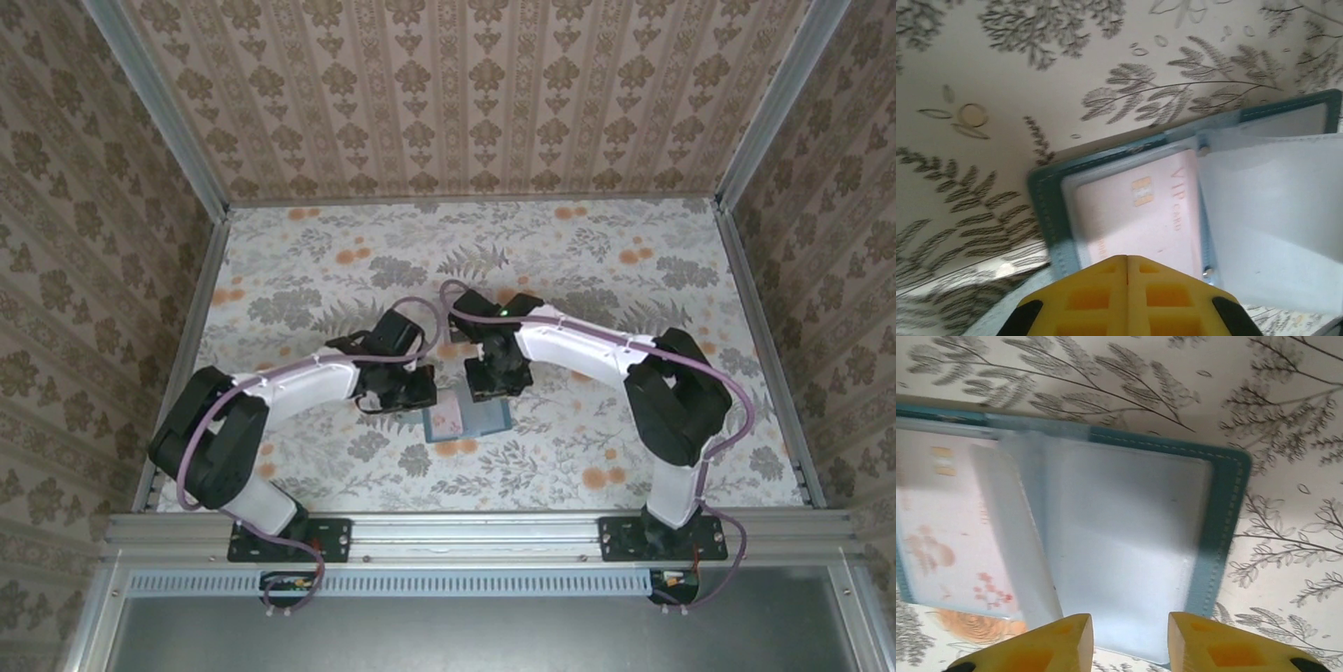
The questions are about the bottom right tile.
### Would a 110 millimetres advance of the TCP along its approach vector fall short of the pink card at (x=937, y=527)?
nope

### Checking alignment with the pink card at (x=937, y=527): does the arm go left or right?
left

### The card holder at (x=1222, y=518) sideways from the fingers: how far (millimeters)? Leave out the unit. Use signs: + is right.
+38

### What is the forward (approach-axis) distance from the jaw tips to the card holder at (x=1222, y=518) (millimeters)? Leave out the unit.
41

